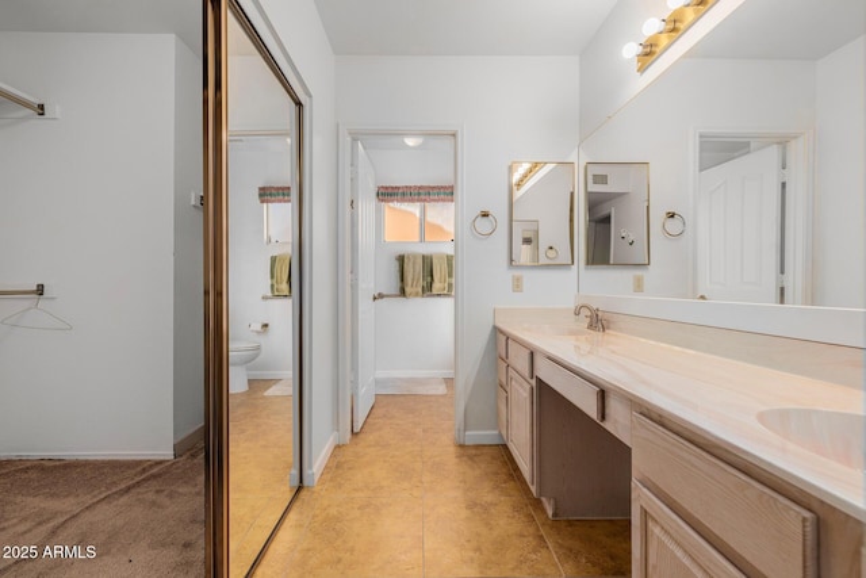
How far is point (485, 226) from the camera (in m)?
2.586
